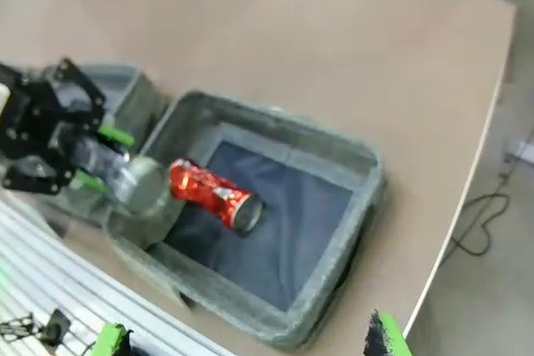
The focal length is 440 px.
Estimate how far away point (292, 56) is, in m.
0.599
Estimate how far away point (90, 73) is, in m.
0.690
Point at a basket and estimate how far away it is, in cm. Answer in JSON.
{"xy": [356, 215], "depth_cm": 41.0}
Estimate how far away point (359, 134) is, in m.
0.518
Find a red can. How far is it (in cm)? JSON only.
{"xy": [213, 195], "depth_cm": 51.1}
